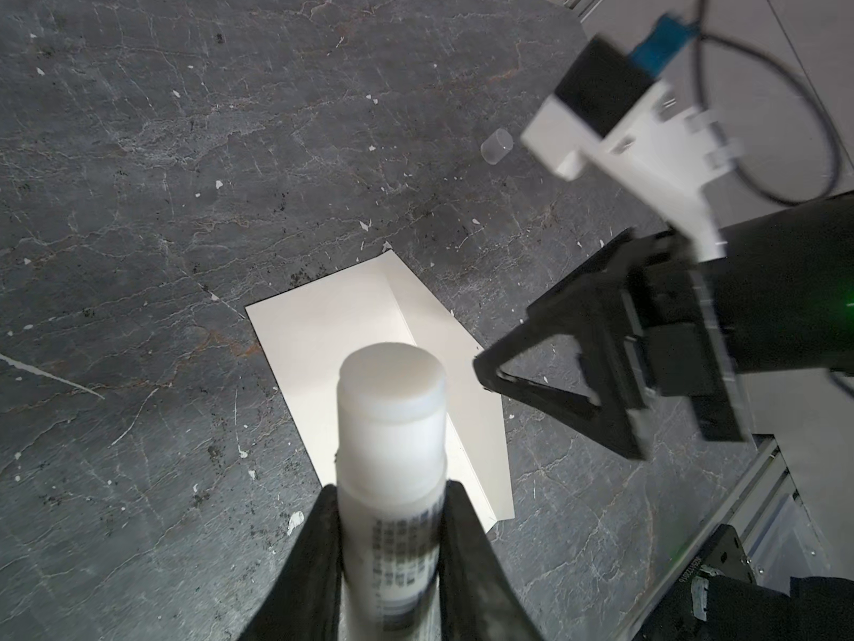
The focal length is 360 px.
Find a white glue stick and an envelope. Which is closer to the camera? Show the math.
White glue stick: pixel (391, 399), depth ~ 6.9 cm
Envelope: pixel (370, 303), depth ~ 28.4 cm
Depths: 6.9 < 28.4
Closer to the camera: white glue stick
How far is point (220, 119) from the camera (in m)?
0.267
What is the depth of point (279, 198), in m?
0.272
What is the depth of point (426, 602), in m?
0.083
